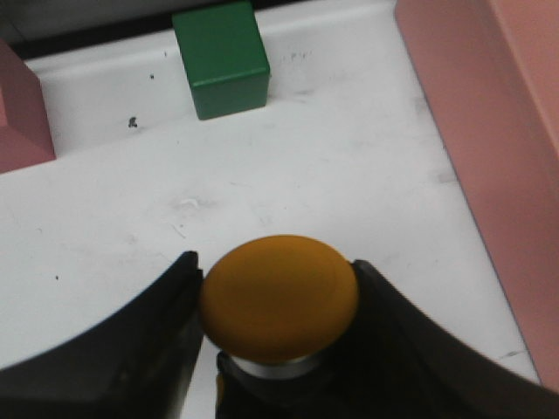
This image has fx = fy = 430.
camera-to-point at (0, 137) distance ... 9 inches
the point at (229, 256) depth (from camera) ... 4 inches
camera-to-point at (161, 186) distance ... 11 inches
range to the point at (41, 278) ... 10 inches
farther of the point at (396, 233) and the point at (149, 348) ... The point at (396, 233)
